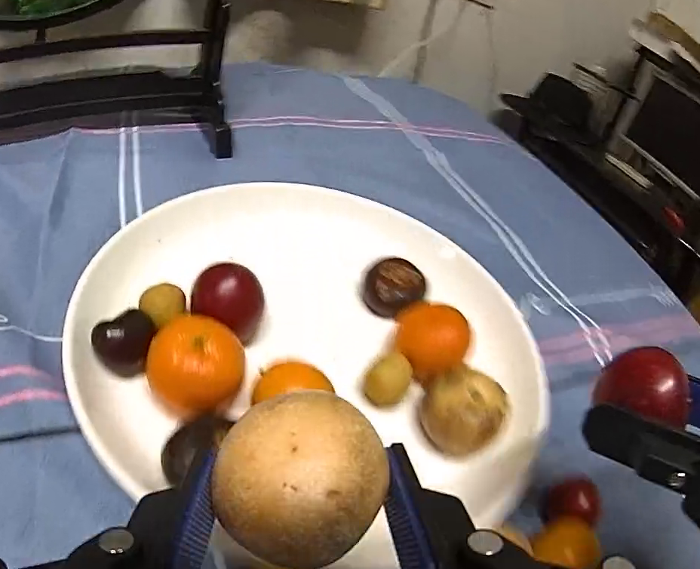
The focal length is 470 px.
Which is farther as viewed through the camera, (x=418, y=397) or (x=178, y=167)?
(x=178, y=167)

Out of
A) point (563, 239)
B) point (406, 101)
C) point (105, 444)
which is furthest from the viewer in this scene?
point (406, 101)

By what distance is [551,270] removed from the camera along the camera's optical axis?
15.13 inches

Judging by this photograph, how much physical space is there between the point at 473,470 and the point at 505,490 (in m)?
0.027

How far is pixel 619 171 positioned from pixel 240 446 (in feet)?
4.149

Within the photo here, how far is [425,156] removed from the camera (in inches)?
19.02

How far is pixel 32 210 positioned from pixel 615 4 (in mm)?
1660

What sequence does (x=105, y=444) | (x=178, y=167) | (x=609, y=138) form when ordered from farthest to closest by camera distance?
(x=609, y=138)
(x=178, y=167)
(x=105, y=444)

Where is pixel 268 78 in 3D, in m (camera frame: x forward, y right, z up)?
(0.575, -0.101, 0.279)

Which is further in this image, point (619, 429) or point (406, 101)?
point (406, 101)

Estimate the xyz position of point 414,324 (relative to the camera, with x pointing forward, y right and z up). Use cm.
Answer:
(24.4, 3.4, -2.1)

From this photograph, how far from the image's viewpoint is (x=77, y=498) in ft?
0.511

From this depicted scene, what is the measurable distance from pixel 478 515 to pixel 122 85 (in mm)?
454

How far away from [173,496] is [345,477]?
3.7cm

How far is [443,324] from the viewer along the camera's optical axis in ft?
0.791

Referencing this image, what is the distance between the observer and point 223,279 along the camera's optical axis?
220 millimetres

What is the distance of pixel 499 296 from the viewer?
0.290 metres

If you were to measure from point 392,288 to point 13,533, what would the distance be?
0.240 m

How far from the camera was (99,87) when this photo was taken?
0.374m

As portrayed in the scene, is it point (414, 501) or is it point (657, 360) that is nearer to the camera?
point (414, 501)

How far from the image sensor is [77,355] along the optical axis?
0.179m

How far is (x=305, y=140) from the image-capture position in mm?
454

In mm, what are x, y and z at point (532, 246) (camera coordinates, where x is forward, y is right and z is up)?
(408, 170, 38)
